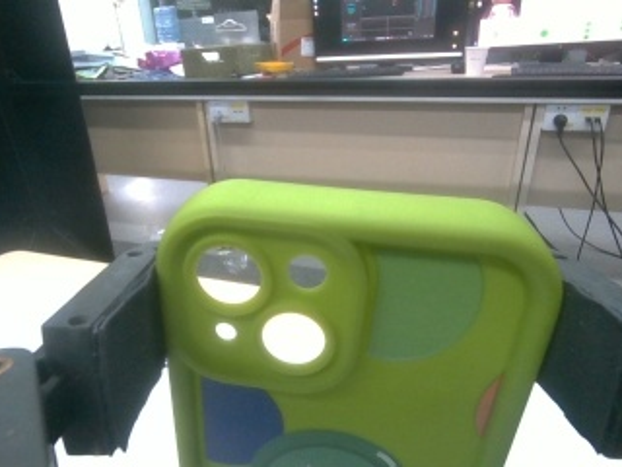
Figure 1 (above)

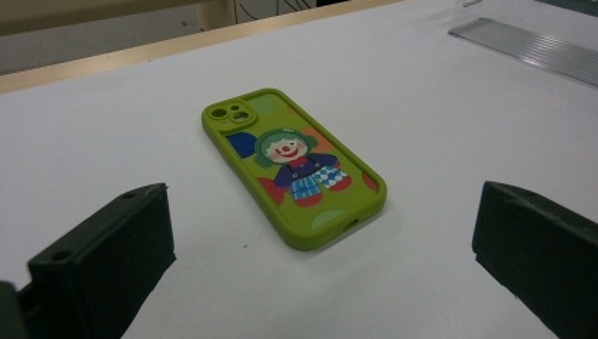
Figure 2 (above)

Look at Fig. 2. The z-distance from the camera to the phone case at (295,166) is 0.21 meters.
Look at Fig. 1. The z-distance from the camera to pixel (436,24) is 1.67 meters.
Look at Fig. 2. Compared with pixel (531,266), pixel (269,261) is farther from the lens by 0.10 meters.
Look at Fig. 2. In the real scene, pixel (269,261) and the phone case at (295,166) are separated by 0.07 meters, point to point.
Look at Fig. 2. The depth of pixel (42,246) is 0.17 meters.
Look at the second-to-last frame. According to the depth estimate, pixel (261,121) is 1.63 meters from the camera.
